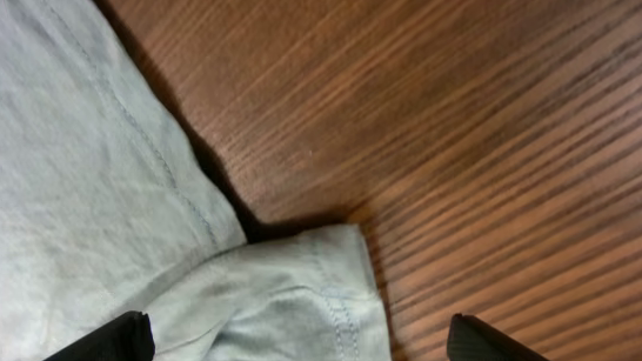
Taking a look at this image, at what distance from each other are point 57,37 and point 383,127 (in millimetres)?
119

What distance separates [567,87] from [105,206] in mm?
170

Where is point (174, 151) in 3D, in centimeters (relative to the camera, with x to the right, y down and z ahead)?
(-5.4, -1.1, 13.8)

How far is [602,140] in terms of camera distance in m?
0.114

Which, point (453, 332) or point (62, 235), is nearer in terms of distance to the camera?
point (453, 332)

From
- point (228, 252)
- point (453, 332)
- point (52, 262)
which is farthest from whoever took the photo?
point (52, 262)

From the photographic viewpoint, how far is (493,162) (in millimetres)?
121

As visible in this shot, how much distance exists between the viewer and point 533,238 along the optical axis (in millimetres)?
128

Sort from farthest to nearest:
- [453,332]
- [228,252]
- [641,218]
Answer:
[228,252], [641,218], [453,332]

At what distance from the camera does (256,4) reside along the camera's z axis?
0.116 meters

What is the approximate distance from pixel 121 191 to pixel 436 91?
0.408 feet

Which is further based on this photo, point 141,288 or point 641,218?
point 141,288

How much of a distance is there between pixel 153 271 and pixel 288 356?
0.229ft

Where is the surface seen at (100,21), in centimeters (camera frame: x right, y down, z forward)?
(-7.5, -5.4, 12.6)

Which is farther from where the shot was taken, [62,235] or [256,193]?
[62,235]

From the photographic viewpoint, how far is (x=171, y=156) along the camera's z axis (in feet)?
0.458

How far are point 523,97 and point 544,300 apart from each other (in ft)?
0.238

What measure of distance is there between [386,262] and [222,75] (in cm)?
8.8

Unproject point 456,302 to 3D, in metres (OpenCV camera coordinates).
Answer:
(0.050, 0.045, 0.142)

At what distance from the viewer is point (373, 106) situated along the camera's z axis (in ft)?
0.398

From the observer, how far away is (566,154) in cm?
11.7

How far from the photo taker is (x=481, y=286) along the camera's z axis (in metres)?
0.138

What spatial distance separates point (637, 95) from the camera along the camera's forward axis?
0.108m
